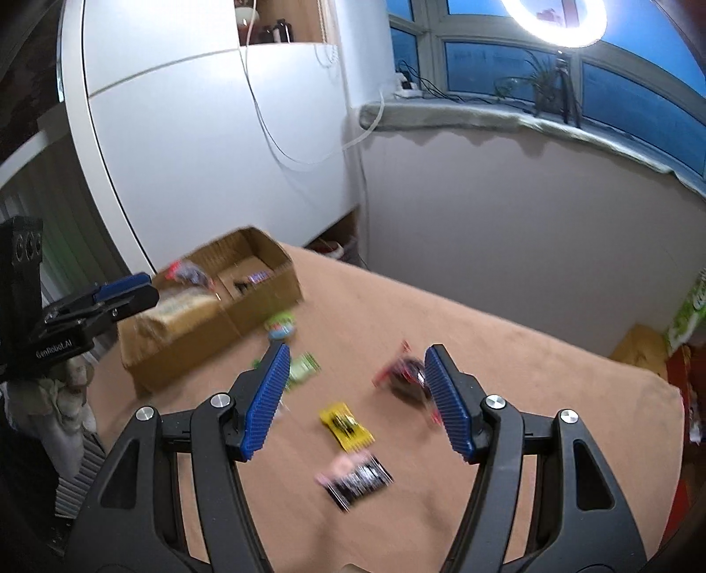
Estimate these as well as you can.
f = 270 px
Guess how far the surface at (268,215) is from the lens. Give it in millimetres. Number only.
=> 585
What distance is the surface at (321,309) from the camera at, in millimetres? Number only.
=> 343
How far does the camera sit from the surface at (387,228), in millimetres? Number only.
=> 855
